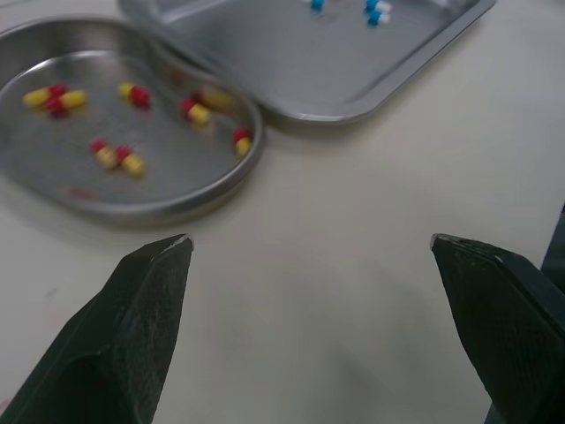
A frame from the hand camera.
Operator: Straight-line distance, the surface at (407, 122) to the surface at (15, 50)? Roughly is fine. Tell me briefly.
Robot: Looks like 10 inches.
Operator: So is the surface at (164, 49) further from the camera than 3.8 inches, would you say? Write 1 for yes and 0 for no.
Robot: 1
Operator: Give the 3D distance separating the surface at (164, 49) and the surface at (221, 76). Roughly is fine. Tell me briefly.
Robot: approx 2 inches
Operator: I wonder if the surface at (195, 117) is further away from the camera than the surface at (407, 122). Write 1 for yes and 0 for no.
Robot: 0
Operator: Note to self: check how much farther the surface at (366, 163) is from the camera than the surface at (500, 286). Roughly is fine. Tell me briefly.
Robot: I'd say 5 inches.
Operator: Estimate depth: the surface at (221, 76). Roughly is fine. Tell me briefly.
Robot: About 8 inches from the camera.
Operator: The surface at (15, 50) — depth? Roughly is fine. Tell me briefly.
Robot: Around 8 inches.
